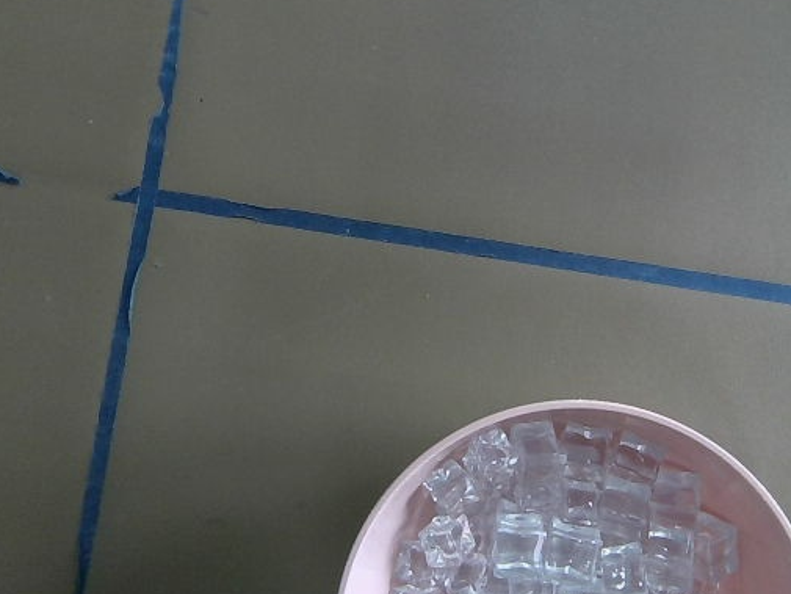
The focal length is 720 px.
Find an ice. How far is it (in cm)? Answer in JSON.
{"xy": [572, 544], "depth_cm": 34.2}
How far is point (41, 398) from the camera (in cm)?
40.6
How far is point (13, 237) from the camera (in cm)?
40.9
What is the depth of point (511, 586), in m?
0.342
